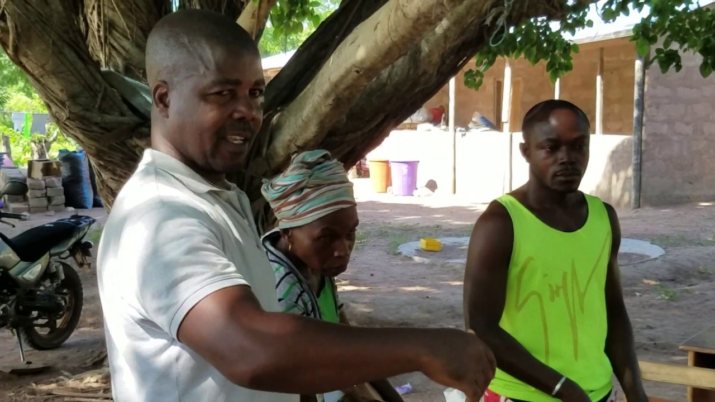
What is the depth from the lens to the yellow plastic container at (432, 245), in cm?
949.2
